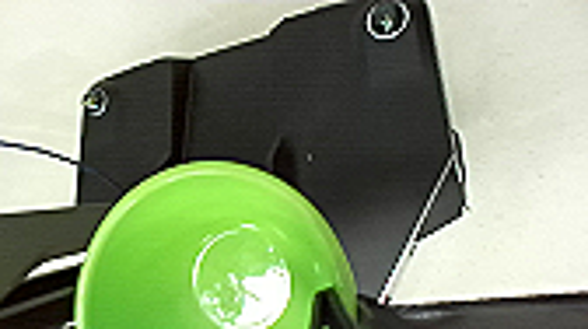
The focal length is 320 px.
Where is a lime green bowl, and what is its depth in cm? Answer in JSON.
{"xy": [218, 257], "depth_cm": 17.5}
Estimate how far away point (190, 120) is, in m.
0.571
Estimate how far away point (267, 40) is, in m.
0.543
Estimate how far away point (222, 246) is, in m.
0.175
